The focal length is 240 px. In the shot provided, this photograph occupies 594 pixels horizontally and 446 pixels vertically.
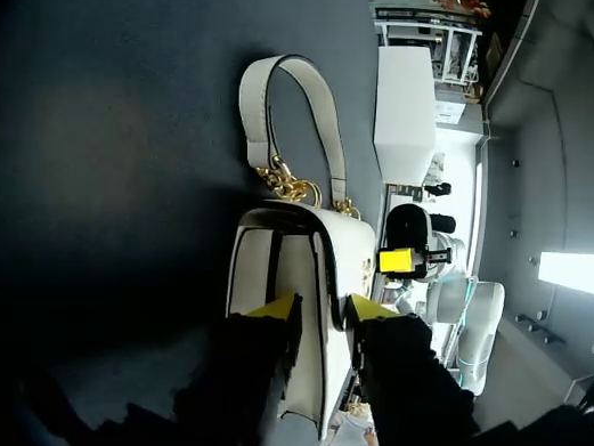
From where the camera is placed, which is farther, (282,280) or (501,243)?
(501,243)

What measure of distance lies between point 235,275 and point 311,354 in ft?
0.18

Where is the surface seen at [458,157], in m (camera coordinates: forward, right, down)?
(4.296, 3.528, -1.413)

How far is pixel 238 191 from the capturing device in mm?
126

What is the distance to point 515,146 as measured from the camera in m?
2.88

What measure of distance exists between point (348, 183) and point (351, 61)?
189 millimetres

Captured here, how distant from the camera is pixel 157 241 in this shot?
8.3cm

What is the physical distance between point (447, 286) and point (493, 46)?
5.09 metres

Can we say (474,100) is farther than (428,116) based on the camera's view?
Yes

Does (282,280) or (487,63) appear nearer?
(282,280)

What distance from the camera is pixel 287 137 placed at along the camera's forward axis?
0.17 metres

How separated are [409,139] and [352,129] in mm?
222

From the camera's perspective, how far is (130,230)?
71mm

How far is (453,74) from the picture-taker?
2.74 m

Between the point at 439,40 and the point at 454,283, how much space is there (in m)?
3.47

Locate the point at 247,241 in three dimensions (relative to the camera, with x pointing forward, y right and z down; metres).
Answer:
(0.117, -0.024, 0.009)

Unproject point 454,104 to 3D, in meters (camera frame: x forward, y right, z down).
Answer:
(3.301, 2.809, -2.150)

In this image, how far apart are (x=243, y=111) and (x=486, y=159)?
5612 mm

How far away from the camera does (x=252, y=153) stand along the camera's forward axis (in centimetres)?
12.1

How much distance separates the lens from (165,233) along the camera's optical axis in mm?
86

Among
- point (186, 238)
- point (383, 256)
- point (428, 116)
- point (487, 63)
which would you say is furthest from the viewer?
point (487, 63)

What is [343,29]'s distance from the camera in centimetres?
24.2

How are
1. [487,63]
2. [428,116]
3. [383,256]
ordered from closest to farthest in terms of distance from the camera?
[383,256] < [428,116] < [487,63]
